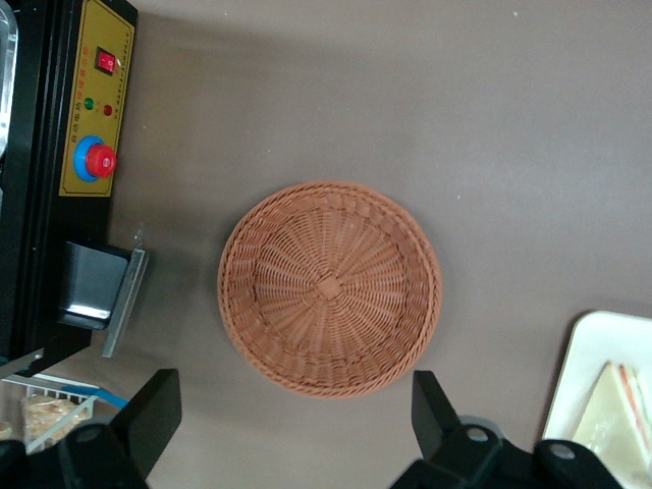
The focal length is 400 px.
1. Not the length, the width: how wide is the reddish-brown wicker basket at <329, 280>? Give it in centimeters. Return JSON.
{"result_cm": 29.0}
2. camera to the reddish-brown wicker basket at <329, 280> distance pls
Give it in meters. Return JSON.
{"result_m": 0.550}
